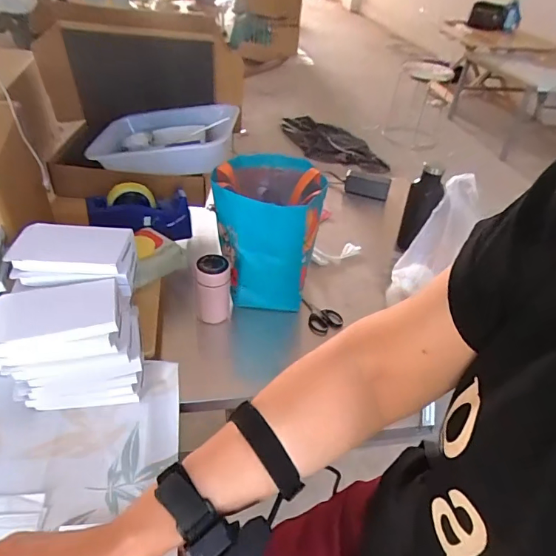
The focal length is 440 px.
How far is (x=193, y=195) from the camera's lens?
1086 millimetres

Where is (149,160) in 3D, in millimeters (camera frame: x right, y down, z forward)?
(-296, -272, 1012)

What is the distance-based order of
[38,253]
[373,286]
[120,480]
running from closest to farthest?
[120,480] → [38,253] → [373,286]

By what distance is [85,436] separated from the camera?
605 millimetres

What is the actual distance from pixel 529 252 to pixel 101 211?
0.797 m

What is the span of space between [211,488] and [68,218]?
90.9cm

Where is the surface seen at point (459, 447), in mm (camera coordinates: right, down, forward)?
(113, 105, 273)

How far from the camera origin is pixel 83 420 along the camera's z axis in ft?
2.053

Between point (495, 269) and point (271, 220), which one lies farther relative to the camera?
point (271, 220)

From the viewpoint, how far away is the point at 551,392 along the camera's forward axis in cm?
22.0

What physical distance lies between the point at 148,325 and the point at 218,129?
0.518 meters

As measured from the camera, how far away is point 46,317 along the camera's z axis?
0.580 metres

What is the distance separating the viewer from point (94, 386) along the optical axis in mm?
607

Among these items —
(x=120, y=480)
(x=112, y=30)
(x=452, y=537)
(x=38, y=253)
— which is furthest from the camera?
(x=112, y=30)

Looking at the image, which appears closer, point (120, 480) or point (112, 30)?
point (120, 480)

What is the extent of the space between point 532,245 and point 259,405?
0.226m

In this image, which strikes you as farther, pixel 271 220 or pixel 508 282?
pixel 271 220

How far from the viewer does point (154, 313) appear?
84.3cm

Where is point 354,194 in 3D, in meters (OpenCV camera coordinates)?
(0.232, -0.255, 1.333)

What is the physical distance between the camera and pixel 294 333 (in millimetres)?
921

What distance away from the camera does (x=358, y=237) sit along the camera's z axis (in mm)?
1232

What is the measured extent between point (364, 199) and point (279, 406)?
1071 millimetres

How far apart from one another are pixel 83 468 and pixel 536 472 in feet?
1.752
